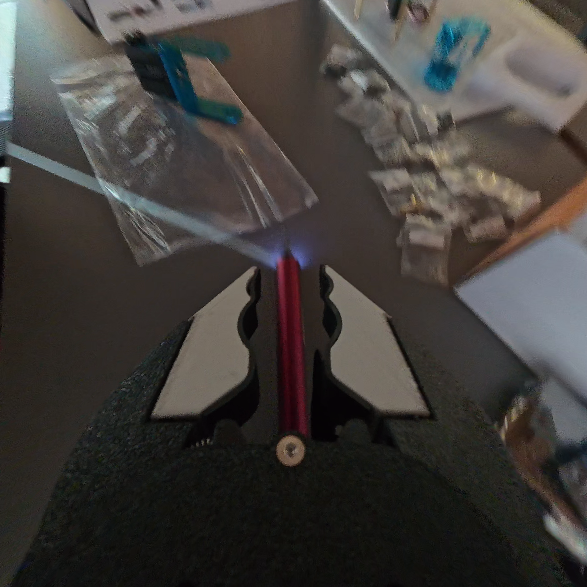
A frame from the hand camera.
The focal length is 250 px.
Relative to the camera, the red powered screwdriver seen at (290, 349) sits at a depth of 0.177 m.
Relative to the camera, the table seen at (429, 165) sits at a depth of 0.263 m.
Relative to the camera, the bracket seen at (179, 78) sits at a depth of 0.257 m.
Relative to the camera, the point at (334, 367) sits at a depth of 0.075 m.
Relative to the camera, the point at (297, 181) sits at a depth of 0.248 m.
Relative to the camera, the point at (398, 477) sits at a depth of 0.047 m.
